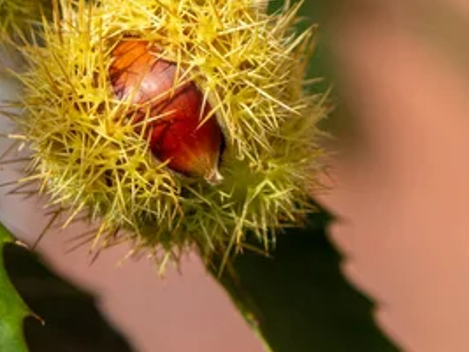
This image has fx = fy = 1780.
What size is the glossy brown nut along its longest edge (mm)?
=> 28 millimeters
Depth reading at the glossy brown nut (mm)?
=> 297 millimeters
